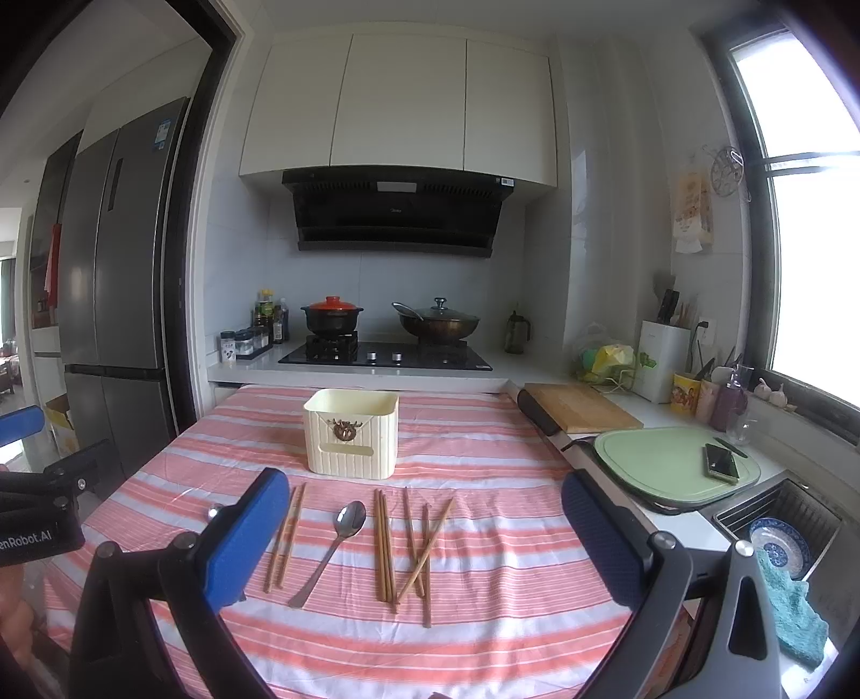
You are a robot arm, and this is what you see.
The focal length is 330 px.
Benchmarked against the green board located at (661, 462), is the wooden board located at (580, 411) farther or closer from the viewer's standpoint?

Farther.

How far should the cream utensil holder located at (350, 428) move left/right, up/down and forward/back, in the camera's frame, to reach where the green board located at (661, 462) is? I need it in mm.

Right: 550 mm, then down: 72 mm, then back: 53 mm.

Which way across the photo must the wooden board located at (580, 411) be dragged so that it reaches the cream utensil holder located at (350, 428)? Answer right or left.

Left.

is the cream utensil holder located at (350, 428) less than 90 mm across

No.

